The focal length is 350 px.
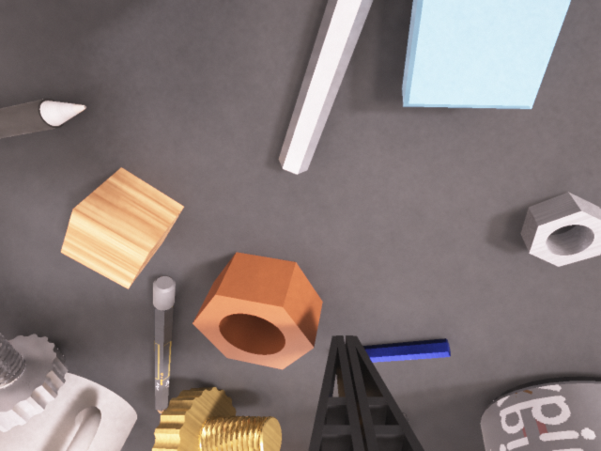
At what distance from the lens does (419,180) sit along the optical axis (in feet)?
0.316

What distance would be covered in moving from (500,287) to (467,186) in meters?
0.042

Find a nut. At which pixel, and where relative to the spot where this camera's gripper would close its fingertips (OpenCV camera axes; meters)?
(266, 299), offset (-0.024, -0.014, 0.005)

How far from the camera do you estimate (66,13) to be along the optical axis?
0.087 meters

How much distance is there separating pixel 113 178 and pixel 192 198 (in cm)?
2.4

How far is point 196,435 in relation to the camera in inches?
7.07

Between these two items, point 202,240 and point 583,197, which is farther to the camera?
point 202,240

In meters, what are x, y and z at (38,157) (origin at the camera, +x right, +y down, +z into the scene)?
(-0.088, -0.023, 0.119)

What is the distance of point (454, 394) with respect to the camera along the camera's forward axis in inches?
6.28

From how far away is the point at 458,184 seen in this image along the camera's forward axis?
9.5 centimetres

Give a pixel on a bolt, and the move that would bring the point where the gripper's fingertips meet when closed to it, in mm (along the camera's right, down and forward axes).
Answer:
(210, 430), offset (-59, 68, 73)

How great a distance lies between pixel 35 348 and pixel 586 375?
10.54 inches

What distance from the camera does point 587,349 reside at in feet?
0.409

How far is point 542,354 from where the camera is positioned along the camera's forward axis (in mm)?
131

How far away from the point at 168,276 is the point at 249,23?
102mm

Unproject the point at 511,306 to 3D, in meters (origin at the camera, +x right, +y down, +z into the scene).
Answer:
(0.071, 0.027, 0.119)

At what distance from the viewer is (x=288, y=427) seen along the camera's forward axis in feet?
0.724

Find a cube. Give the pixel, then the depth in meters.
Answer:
[119,226], 0.102 meters

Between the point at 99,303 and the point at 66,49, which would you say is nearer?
the point at 66,49

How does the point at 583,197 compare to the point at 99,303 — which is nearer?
the point at 583,197

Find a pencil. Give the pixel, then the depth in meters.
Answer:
(162, 337), 0.163 meters
